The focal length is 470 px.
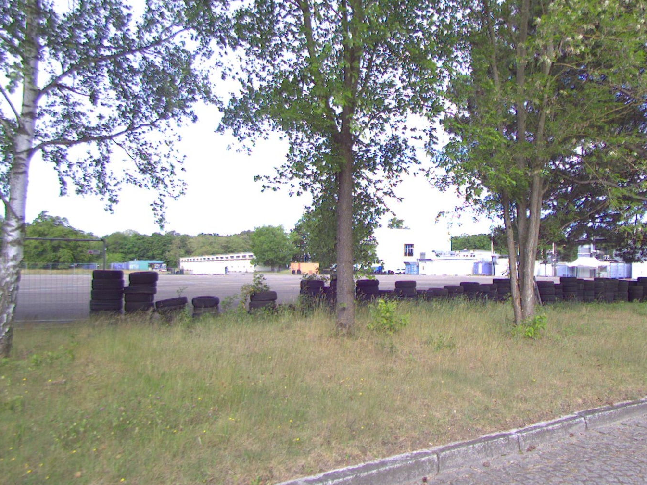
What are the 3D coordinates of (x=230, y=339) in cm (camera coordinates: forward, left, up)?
(748, 144, -146)

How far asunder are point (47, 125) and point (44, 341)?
11.6 feet

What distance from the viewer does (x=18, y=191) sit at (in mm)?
6427

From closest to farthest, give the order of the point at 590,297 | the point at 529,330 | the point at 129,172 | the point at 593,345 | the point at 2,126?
the point at 2,126, the point at 593,345, the point at 529,330, the point at 129,172, the point at 590,297

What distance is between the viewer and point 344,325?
7.54m

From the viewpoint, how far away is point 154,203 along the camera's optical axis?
865cm

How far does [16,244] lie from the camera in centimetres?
641

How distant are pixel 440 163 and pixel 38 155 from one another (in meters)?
6.01

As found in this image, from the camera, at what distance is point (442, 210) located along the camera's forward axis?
31.3 feet

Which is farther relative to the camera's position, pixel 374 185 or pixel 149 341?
pixel 374 185

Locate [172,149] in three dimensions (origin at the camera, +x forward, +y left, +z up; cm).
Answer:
(878, 268, 160)

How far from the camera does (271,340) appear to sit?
7.29 metres

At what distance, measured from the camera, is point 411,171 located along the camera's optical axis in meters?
9.01

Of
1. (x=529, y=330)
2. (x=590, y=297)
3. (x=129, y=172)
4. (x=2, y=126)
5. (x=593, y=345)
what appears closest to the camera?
(x=2, y=126)

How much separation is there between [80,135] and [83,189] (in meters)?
0.79

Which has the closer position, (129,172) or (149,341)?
(149,341)

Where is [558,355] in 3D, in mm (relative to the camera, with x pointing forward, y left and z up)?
(6228, -3225, -1484)

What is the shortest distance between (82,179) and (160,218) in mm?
1323

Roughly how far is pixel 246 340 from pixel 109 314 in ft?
9.51

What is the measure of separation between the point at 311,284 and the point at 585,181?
29.4 ft

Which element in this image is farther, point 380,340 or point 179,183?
point 179,183

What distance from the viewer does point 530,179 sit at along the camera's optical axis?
8572 mm

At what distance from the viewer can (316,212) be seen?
10.0m
